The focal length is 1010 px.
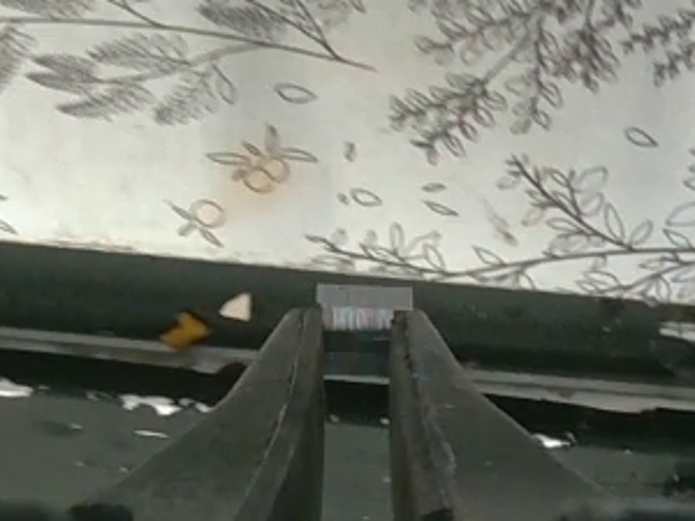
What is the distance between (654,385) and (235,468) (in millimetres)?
144

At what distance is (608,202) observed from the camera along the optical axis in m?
0.180

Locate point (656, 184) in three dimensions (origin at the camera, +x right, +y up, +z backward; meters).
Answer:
(0.055, 0.014, -0.177)

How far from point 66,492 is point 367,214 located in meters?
0.102

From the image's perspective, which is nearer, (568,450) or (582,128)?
(582,128)

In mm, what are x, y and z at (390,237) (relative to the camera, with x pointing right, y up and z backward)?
(8, 5, -190)

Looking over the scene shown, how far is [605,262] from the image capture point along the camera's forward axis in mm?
186

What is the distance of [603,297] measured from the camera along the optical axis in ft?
0.651

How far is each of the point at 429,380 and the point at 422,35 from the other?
7.7 centimetres

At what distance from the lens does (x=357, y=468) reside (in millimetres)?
216

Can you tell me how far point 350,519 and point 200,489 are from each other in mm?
145

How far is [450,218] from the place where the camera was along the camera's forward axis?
0.186m

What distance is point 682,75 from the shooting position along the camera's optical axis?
0.167 meters

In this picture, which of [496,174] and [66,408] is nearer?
[496,174]

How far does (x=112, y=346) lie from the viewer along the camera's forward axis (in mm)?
230

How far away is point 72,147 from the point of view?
0.190 m

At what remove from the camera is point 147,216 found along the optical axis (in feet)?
0.639

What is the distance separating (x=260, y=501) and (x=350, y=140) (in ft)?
0.353

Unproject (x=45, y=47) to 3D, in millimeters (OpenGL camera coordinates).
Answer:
(-55, 39, -181)

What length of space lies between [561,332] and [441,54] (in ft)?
0.223

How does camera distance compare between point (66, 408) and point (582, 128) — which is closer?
point (582, 128)
